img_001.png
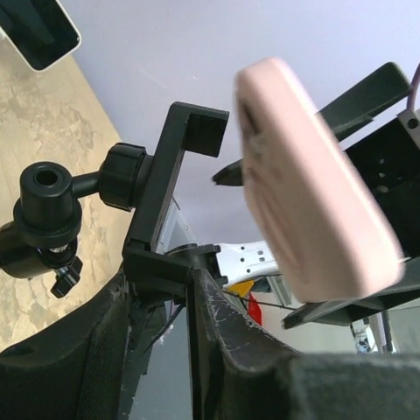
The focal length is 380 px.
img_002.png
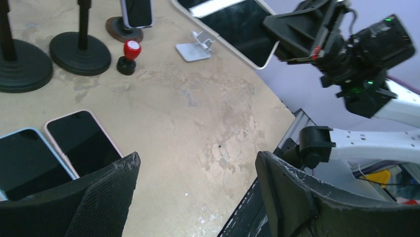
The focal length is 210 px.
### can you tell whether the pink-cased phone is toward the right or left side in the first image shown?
right

